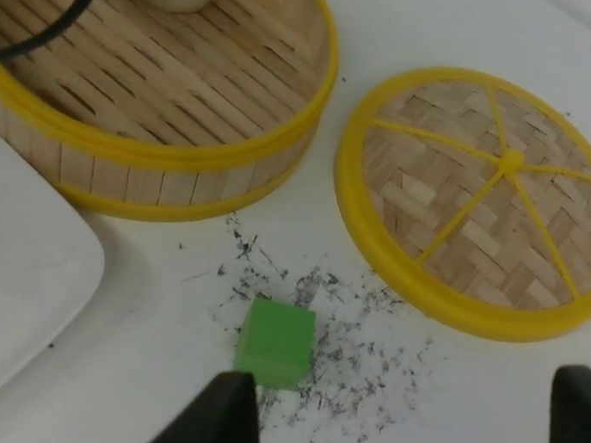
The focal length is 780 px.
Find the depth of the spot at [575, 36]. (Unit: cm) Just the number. 62.8
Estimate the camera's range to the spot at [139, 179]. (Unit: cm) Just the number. 40.2
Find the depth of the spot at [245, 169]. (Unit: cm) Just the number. 41.8
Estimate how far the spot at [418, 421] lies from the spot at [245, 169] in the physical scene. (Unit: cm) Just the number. 16.3
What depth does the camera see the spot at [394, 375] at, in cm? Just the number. 42.3
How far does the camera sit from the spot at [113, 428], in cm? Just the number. 37.2
